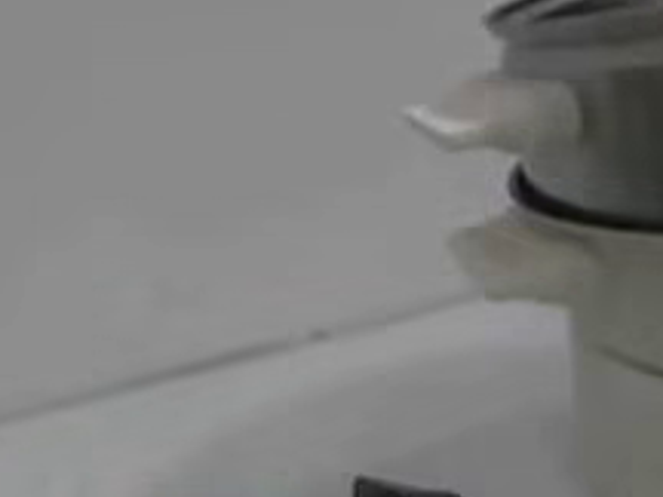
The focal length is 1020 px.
**Question:** What is the distance between the camera and the spot at pixel (658, 357)?
**Answer:** about 15 inches

**Question:** What's the spatial distance between the spot at pixel (572, 271) and the spot at pixel (434, 339)?
**Answer:** about 13 inches

**Question:** Not the pixel distance, the real one: how far is the spot at pixel (624, 292) from the spot at pixel (311, 179)?
**Answer:** about 15 inches

